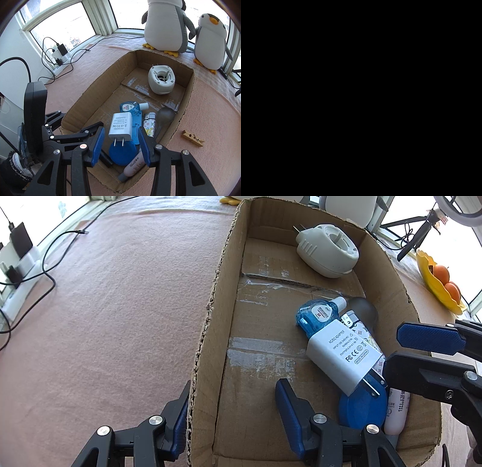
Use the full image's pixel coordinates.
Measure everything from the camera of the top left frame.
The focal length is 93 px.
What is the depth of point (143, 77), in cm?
23.1
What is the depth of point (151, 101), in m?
0.196
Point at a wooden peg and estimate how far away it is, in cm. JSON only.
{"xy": [193, 138], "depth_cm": 13.4}
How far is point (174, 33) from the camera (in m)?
0.200
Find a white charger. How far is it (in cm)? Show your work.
Pixel: (120, 126)
Edges: (109, 129), (132, 129)
Span in the image = 132 - 109 = 23 px
Real span ≈ 3.6 cm
Depth = focal length * real span / span in the image = 93 * 3.6 / 23 = 14.6 cm
